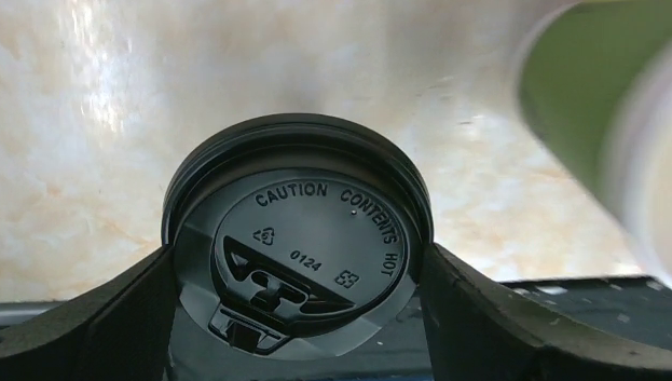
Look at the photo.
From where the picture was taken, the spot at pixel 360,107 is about 0.219 m away.
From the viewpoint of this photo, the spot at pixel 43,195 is 0.224 m away.
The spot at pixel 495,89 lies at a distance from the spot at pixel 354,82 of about 0.065 m.
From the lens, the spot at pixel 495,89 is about 0.220 m away.
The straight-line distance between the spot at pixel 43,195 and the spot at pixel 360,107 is 0.165 m.
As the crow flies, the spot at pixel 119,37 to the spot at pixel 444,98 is 0.148 m.
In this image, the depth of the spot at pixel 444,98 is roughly 0.220 m.
